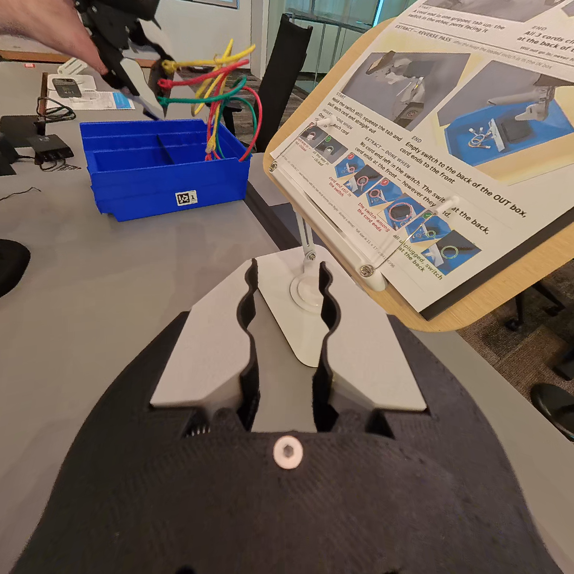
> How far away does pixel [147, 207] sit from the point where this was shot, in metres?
approximately 0.461 m
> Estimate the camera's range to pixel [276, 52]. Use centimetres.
approximately 109.4 cm
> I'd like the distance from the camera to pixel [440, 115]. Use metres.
approximately 0.227 m
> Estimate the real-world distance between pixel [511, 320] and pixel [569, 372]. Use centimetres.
approximately 32.2 cm
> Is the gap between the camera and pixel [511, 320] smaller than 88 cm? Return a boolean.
false
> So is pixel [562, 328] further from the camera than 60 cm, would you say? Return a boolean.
true
